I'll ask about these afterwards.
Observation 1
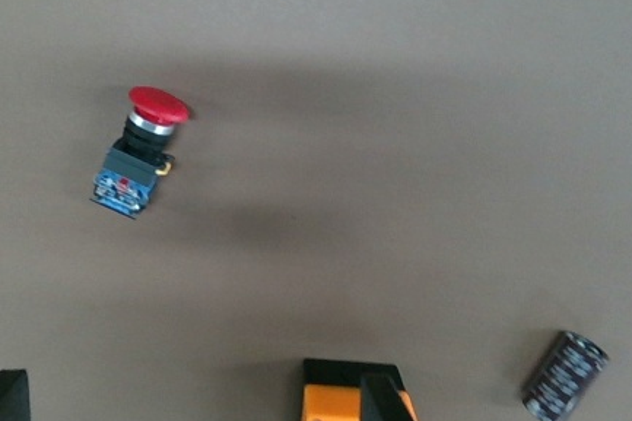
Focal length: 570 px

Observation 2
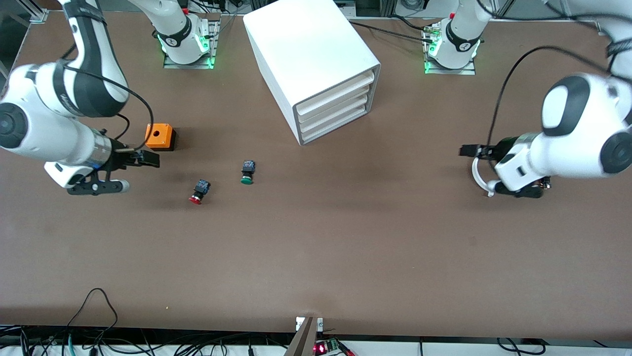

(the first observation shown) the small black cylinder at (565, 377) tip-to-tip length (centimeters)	7
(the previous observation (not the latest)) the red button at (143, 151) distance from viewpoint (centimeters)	35
